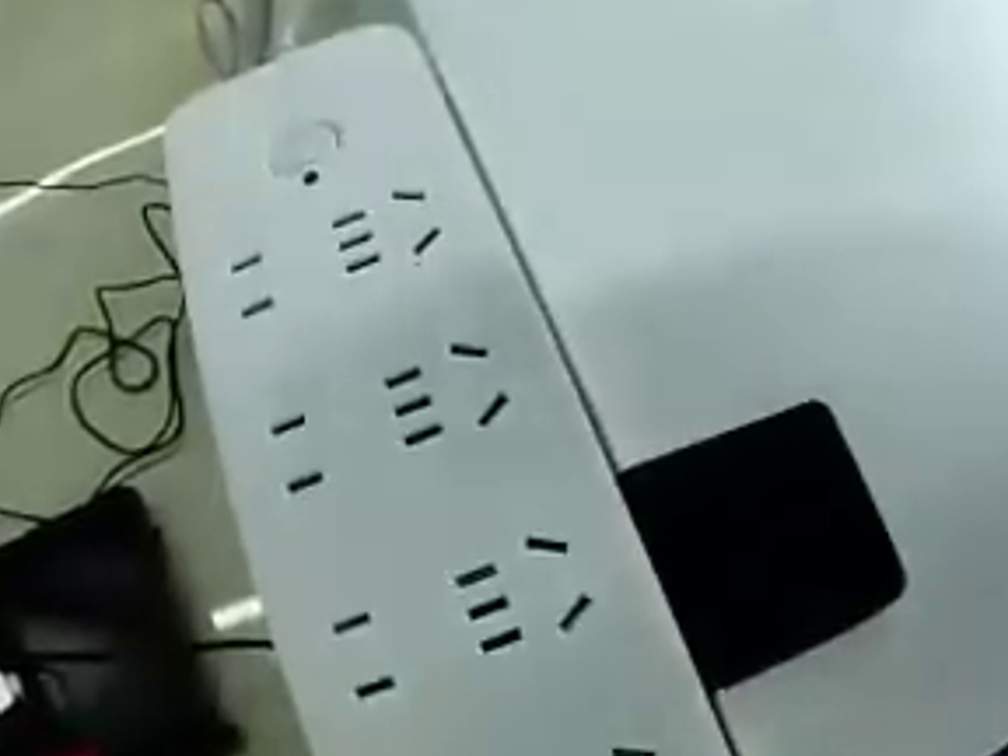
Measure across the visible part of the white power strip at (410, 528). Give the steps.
Actual size ≈ 7.2 cm
Endpoints: (259, 592), (601, 448)
Size in pixels = √((601 − 259)² + (592 − 448)²) = 371 px
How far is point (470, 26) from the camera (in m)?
0.191
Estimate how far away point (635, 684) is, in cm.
13.0
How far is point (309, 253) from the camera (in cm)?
15.0
